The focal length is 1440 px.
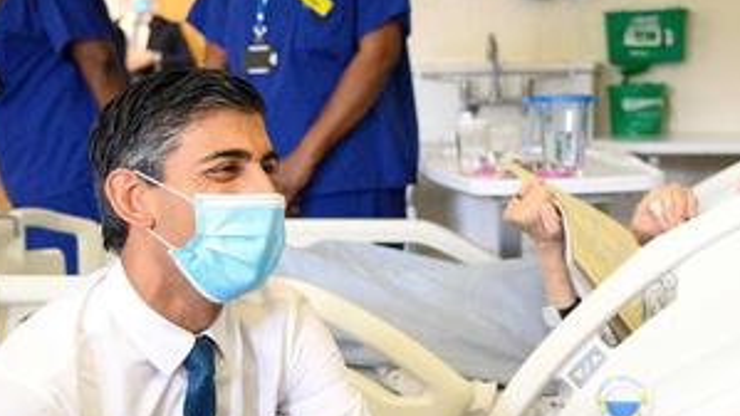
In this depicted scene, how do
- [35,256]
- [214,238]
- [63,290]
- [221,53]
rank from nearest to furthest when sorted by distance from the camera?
1. [214,238]
2. [63,290]
3. [35,256]
4. [221,53]

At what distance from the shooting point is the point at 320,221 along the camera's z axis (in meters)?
2.89

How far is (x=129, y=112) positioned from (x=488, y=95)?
317 cm

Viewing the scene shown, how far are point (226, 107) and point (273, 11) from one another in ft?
5.17

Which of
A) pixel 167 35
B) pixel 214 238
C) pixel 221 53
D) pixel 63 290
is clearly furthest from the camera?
pixel 167 35

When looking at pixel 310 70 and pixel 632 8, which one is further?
pixel 632 8

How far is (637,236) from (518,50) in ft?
8.27

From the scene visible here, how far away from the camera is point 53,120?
360cm

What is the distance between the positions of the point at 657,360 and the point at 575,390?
129mm

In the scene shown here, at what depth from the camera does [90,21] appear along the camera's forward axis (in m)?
3.52

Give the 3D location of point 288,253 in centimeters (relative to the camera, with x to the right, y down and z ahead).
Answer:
(-14, 8, 257)

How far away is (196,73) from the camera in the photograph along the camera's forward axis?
172 centimetres

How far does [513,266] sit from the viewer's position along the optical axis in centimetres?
255

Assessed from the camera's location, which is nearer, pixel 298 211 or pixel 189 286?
pixel 189 286

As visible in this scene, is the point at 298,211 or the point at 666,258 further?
the point at 298,211

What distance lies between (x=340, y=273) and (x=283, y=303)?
75 centimetres

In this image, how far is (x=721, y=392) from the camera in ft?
6.50

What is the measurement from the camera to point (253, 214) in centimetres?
167

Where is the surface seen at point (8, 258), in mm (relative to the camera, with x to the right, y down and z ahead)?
(-654, 93, 2675)

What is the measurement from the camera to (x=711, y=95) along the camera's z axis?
499 centimetres

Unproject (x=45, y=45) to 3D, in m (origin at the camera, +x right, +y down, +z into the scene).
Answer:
(-0.79, -0.39, 3.58)

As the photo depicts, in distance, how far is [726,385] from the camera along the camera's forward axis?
198 cm

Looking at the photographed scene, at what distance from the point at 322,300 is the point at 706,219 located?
560 millimetres
